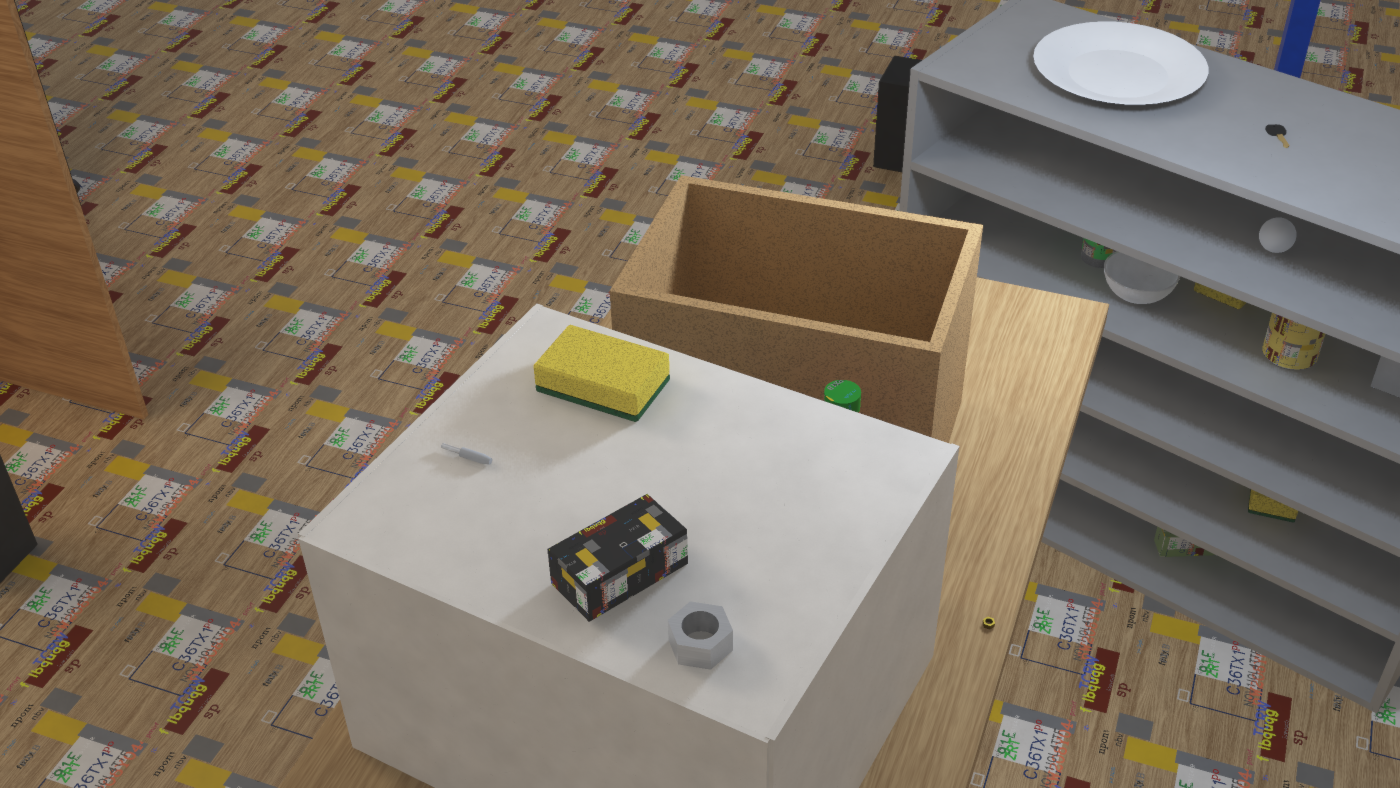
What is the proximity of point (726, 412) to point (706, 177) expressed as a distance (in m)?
2.210

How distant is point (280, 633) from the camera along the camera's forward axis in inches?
94.86

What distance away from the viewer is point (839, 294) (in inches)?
61.17

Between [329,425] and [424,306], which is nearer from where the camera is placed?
[329,425]

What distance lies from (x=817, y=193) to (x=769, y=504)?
7.378 ft

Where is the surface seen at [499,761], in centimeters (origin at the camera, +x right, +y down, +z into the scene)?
(-15.1, 27.7, 117.4)

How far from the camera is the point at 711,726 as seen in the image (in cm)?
100.4

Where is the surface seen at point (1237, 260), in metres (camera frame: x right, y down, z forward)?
(0.722, -0.179, 2.091)

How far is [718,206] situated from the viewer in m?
1.533

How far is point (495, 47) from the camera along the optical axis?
3.848 metres

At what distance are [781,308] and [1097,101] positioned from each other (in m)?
0.773

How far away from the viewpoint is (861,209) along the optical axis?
1487 millimetres

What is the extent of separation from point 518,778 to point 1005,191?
133.2 cm

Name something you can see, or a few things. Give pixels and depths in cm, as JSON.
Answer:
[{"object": "plug", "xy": [469, 454], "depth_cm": 118.3}, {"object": "nut", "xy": [697, 648], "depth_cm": 101.8}]

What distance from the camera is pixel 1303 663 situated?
91.22 inches

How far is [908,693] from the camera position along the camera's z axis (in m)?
1.307

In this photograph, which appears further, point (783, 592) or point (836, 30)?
point (836, 30)

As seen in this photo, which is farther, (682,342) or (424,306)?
(424,306)
